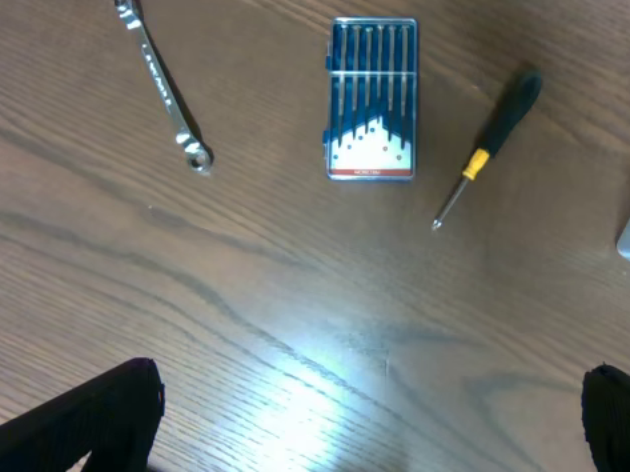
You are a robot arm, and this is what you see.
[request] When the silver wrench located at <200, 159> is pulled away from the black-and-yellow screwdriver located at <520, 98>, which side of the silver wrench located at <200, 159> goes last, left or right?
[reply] right
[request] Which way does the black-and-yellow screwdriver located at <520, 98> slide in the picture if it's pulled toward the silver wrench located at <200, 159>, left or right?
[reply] left
